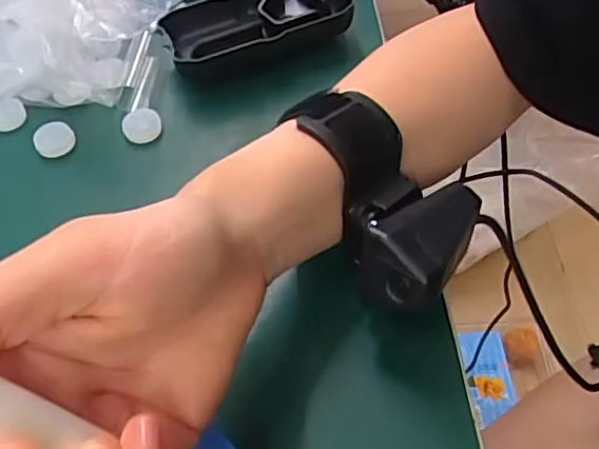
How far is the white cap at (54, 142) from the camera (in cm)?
34.5
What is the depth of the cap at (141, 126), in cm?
35.0
